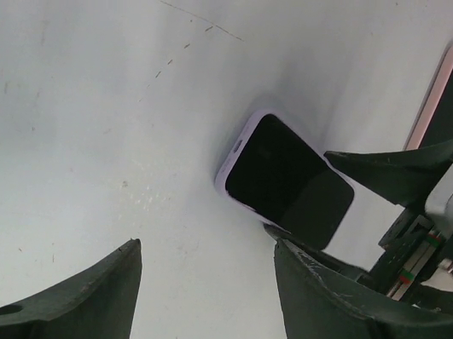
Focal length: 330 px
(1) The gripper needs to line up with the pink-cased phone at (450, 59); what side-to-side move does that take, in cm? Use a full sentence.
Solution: The lateral offset of the pink-cased phone at (450, 59) from the gripper fingertips is 25.9 cm to the right.
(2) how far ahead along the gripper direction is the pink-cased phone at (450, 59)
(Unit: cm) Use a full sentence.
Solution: The approach depth from the fingertips to the pink-cased phone at (450, 59) is about 25.4 cm.
